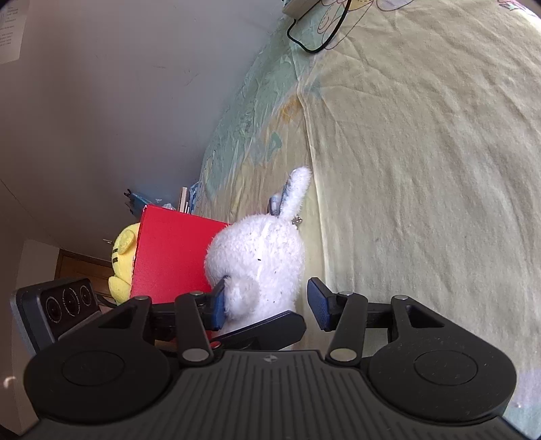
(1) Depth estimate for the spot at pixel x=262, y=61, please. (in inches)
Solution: Roughly 17.7 inches from the viewpoint.
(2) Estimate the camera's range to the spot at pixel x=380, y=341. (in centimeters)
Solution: 10.0 centimeters from the camera.
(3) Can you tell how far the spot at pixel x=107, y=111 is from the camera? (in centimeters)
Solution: 62.1 centimeters from the camera.
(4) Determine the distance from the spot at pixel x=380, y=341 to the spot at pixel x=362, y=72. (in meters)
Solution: 0.189 meters
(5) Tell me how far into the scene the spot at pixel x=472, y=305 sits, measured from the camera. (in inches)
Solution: 2.9 inches from the camera.
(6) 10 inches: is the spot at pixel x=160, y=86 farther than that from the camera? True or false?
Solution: true
